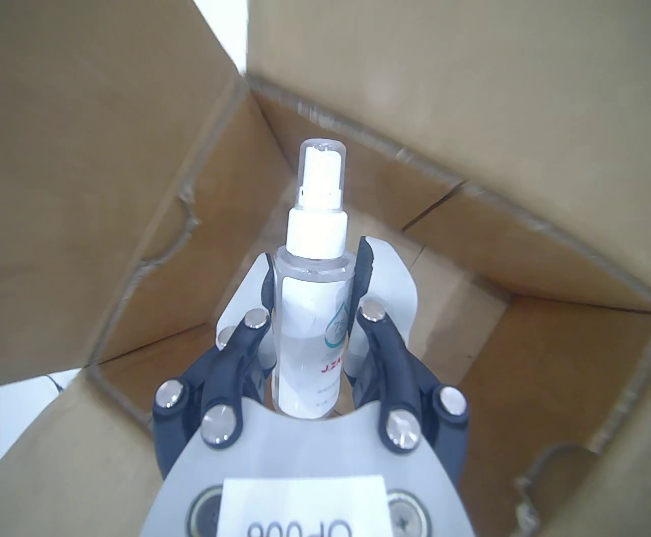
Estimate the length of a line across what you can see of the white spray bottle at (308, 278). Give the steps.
True span ≈ 3.4 cm
Endpoints: (275, 275), (351, 282)
Apparent span = √((351 - 275)² + (282 - 275)²) = 76 px
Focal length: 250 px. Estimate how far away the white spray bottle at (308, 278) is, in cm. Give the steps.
Depth = focal length · true span / apparent span = 250 · 3.4 / 76 = 11.2 cm
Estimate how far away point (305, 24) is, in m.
0.116
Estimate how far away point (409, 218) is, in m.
0.234
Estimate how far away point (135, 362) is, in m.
0.188
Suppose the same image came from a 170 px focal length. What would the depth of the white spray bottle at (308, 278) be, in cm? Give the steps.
Depth = focal length · true span / apparent span = 170 · 3.4 / 76 = 7.6 cm
